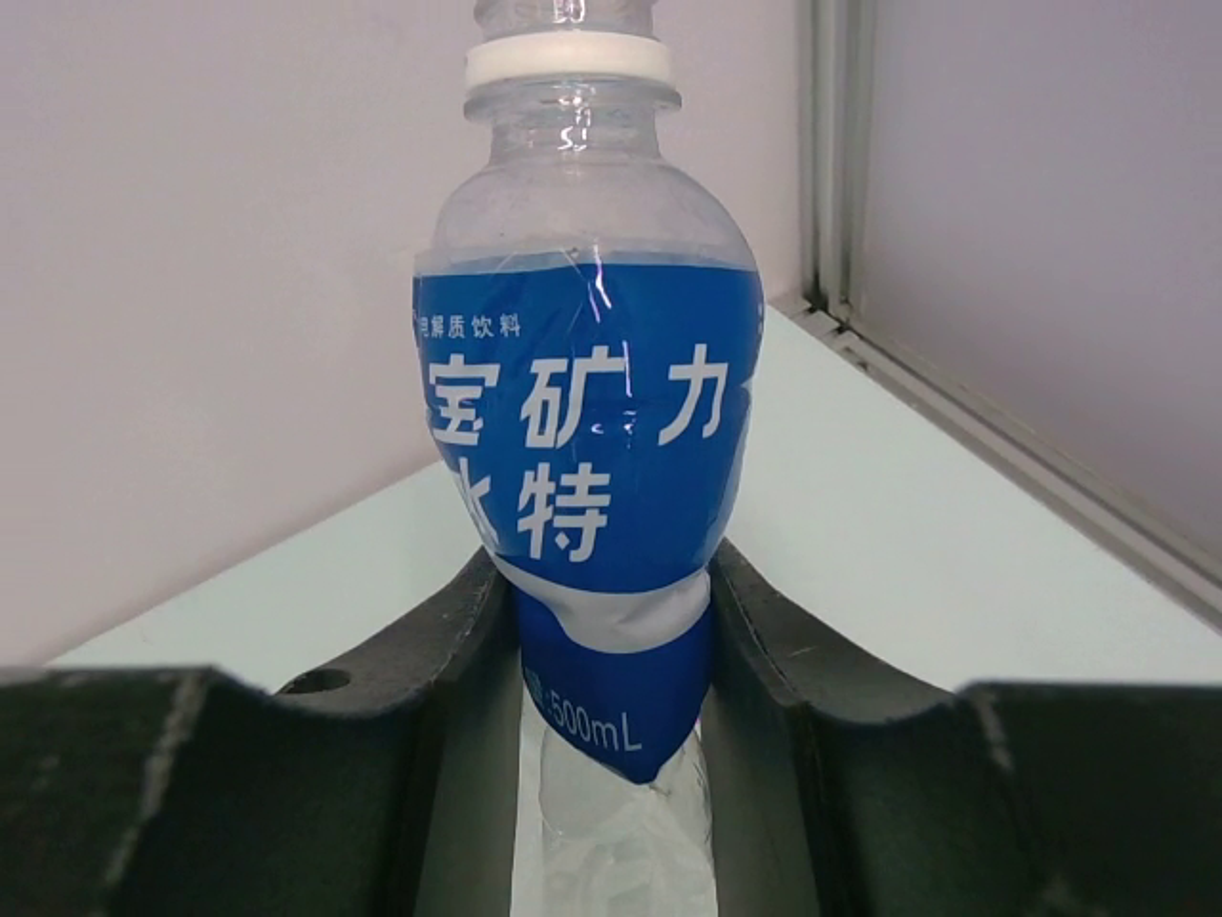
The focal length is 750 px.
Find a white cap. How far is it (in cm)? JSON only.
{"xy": [562, 52], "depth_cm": 9.8}
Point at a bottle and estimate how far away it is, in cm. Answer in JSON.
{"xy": [587, 316], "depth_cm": 9.3}
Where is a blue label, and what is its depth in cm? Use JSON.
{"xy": [587, 392], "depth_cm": 9.5}
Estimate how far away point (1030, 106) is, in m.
0.35
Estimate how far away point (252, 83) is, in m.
0.31
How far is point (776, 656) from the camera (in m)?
0.09
